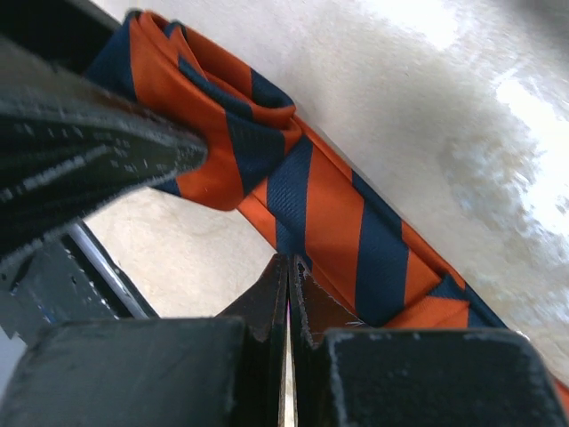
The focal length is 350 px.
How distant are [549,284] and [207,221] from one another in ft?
0.50

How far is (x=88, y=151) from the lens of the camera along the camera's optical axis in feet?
0.28

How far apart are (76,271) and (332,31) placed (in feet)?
0.74

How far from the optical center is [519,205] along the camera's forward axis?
124 millimetres

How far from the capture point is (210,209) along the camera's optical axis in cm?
18.5

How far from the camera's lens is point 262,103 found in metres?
0.13

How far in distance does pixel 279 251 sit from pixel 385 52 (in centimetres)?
9.6

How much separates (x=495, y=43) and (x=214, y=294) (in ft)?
0.56

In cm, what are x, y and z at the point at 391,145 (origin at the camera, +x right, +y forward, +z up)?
(4.0, 13.8, 2.9)

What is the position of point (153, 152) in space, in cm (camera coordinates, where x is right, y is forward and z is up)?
(-3.9, 9.9, 1.9)

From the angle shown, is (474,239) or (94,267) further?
(94,267)

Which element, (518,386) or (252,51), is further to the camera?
(252,51)

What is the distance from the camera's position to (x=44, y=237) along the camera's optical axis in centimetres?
9.4

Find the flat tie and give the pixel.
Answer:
[331,222]

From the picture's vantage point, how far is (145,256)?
0.21 m

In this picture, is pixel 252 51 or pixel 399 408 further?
pixel 252 51

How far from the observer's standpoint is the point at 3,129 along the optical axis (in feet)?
0.21

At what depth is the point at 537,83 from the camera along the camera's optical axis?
11.4 cm
